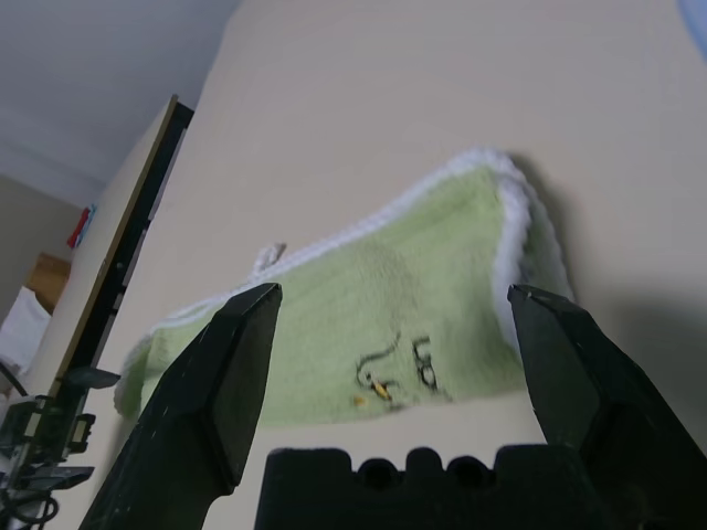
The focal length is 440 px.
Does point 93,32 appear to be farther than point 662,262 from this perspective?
Yes

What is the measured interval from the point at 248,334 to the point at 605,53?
198 mm

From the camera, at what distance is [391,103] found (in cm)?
31.2

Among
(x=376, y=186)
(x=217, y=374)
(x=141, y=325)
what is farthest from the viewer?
(x=141, y=325)

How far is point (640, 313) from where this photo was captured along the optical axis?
0.14m

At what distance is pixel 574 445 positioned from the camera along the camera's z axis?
0.09 meters

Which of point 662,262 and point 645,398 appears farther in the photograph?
point 662,262

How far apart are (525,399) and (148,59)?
189.7 centimetres

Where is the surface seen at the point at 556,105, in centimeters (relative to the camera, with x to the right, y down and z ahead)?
(9.6, -7.4, 20.0)

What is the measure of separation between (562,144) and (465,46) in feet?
0.39

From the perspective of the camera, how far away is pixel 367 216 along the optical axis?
0.909 ft

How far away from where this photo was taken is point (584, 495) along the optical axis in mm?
60

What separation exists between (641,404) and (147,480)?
0.08 m

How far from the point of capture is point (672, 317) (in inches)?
5.28

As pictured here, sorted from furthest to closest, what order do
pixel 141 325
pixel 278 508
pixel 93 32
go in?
pixel 93 32
pixel 141 325
pixel 278 508

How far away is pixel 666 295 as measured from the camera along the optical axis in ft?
0.45

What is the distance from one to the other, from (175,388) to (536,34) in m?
0.25

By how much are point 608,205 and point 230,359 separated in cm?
14.8

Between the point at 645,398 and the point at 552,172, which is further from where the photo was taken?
the point at 552,172

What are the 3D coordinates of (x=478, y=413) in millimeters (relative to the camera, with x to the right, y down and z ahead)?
(50, 57, 168)

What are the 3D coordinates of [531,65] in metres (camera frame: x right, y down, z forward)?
(0.094, -0.103, 0.223)

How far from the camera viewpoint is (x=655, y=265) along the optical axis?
143 mm

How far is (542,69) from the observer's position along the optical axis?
0.22m
